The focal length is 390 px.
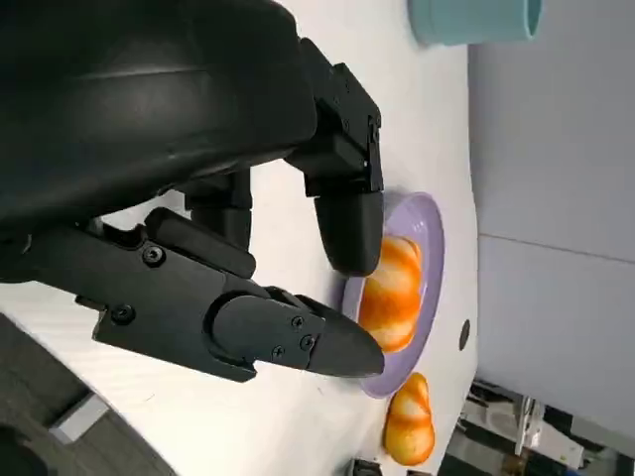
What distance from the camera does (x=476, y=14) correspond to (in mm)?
301

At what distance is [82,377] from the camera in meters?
0.161

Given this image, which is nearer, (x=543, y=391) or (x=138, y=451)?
(x=543, y=391)

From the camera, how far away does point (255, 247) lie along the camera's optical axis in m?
0.237

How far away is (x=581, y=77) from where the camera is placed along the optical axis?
1.438 ft

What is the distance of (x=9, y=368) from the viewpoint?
83.6 cm

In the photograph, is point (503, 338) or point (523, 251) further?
point (503, 338)

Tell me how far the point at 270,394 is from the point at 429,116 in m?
0.313

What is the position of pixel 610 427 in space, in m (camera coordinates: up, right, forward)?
(-0.341, 0.519, 0.697)

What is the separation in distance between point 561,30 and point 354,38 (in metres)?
0.292

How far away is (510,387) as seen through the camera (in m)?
0.794

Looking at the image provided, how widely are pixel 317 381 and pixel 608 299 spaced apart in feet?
1.618

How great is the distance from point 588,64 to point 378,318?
0.379m

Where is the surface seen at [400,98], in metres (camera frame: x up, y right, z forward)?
(0.128, 0.070, 0.352)

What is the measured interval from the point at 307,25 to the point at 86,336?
0.210 m

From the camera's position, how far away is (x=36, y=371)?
87.8cm

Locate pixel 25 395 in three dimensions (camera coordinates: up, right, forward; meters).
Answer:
(-0.351, -0.667, 0.865)

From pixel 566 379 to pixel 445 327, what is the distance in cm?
30.5

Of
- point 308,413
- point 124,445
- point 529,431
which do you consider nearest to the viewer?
point 308,413

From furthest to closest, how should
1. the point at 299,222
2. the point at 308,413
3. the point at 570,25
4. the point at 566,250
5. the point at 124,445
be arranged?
the point at 124,445 > the point at 566,250 > the point at 570,25 > the point at 308,413 > the point at 299,222

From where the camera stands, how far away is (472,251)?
24.85 inches

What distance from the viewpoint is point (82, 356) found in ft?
0.531

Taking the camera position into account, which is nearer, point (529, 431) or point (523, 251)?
point (523, 251)
